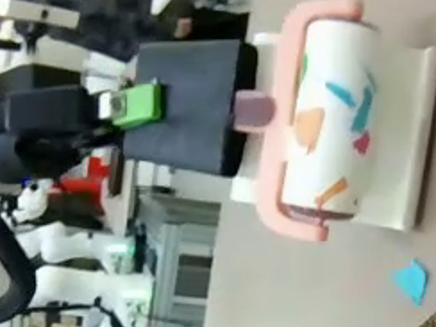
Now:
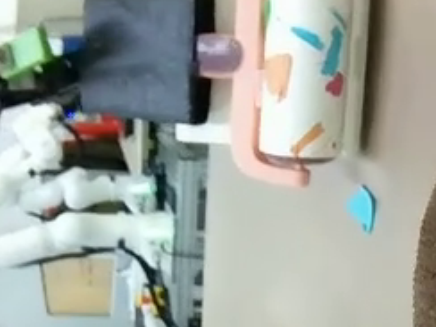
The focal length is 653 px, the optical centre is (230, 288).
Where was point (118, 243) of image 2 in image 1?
[95, 301]
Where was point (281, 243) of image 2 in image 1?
[303, 311]
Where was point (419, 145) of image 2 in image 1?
out of view
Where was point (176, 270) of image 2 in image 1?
out of view
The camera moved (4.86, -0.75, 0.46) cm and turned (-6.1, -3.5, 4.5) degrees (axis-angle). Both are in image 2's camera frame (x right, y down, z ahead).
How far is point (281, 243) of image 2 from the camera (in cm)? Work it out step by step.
Match in image 1: (303, 311)
Lens distortion: small
With the camera's turn undone = (303, 311) rotated by (6.1, 3.5, -4.5) degrees = (343, 234)
Disparity in x = 343 - 281 = 62 px
Pixels from centre = 343 - 230 = 113 px
Depth = (focal length × move right - pixels from centre × move ahead) / disparity = (653 × 4.86 - 113 × 0.46) / 62 = (3173.58 - 51.98) / 62 = 3121.6 / 62 = 50.3 cm
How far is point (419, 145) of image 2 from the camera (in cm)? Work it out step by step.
Match in image 1: out of view, so can't triangulate
Estimated depth ≈ 28.3 cm
